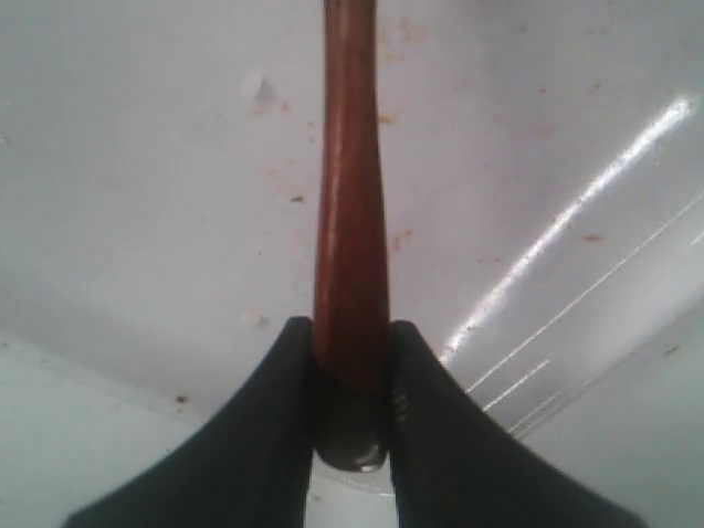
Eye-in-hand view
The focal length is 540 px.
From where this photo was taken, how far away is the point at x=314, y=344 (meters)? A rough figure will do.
~0.10 m.
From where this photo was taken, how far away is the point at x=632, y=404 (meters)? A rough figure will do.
~0.18 m.
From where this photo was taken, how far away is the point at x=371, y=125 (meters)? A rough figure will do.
~0.10 m.
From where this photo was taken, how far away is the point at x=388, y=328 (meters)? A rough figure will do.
~0.11 m.
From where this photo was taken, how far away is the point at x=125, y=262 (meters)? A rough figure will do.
~0.13 m.
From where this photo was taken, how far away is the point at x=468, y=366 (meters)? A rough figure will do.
~0.16 m.
